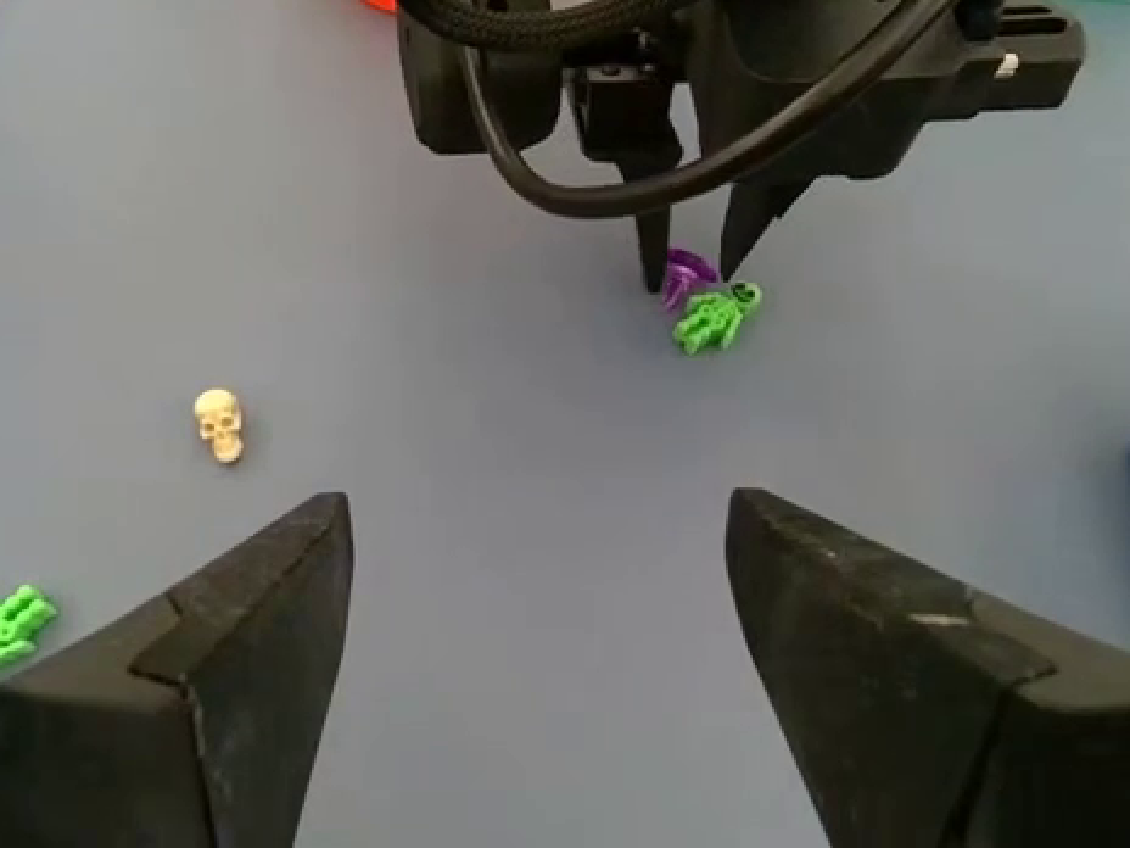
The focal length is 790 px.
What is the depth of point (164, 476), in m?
0.261
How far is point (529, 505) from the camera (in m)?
0.256
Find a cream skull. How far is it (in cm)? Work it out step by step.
Location: (215, 408)
Endpoints: (219, 391), (219, 461)
Size in the image = 461 - 391 = 70 px
Physical size: about 2.3 cm
Depth = focal length * physical size / size in the image = 790 * 2.3 / 70 = 26.0 cm
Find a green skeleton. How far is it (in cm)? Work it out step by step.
Location: (719, 313)
Endpoints: (672, 333), (758, 306)
Size in the image = sqrt((758 - 672)^2 + (333 - 306)^2) = 90 px
Physical size: about 3.3 cm
Depth = focal length * physical size / size in the image = 790 * 3.3 / 90 = 29.0 cm
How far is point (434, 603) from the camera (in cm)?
24.2
